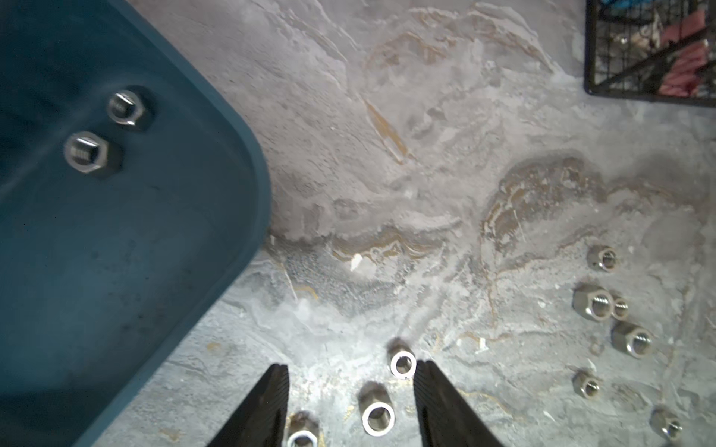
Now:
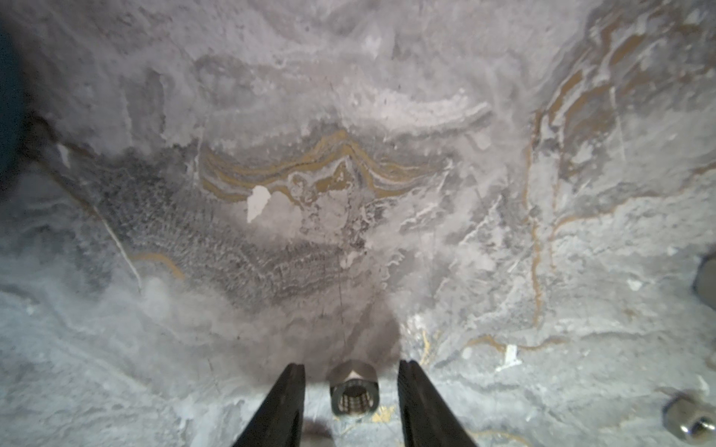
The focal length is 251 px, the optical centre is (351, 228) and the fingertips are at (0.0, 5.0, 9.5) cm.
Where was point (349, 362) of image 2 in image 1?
[398, 346]
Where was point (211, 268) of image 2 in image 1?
[331, 293]
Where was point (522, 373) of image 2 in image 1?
[489, 355]
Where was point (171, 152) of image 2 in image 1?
[319, 238]
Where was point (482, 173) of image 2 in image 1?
[459, 248]
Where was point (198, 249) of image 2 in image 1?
[327, 284]
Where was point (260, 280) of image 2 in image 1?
[354, 300]
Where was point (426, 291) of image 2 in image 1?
[436, 307]
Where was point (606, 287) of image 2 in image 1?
[527, 305]
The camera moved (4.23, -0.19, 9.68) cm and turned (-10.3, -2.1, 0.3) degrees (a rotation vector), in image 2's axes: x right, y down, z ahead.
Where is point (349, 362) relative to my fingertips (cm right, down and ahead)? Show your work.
Same point in image 1: (398, 346)
Lens distortion: small
With the camera's turn undone = (398, 346) rotated by (10.3, 2.1, -0.3) degrees = (405, 295)
Parallax in y = 295 - 362 = -67 px
Pixels from centre = 295 - 228 = 67 px
Depth = (focal length * move down - pixels from centre * move ahead) / parallax = (251 * (-0.19) - 67 * 9.68) / (-67) = (-47.69 - 648.56) / (-67) = -696.25 / (-67) = 10.4 cm
Right of the camera ≈ -0.1 cm
Down from the camera ≈ 5.2 cm
Offset = (right, down, depth) - fingertips = (-0.1, 5.2, 10.4) - (0.0, 5.0, 9.5) = (-0.1, 0.2, 0.9) cm
Would closing now pinch that exact spot? maybe
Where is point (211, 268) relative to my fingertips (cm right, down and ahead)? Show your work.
Same point in image 1: (331, 293)
Lens distortion: small
With the camera's turn undone = (331, 293) rotated by (10.3, 2.1, -0.3) degrees = (341, 246)
Parallax in x = 341 - 211 = 130 px
Pixels from centre = 341 - 351 = -10 px
Depth = (focal length * move right - pixels from centre * move ahead) / parallax = (251 * 4.23 - (-10) * 9.68) / 130 = (1061.73 - (-96.8)) / 130 = 1158.53 / 130 = 8.9 cm
Right of the camera = (x - centre x) * depth / focal length = (211 - 351) * 8.9 / 251 = -5.0 cm
Down from the camera = (y - centre y) * depth / focal length = (268 - 228) * 8.9 / 251 = 1.4 cm
Offset = (right, down, depth) - fingertips = (-5.0, 1.4, 8.9) - (0.0, 5.0, 9.5) = (-5.0, -3.6, -0.6) cm
Would closing now pinch that exact spot? no
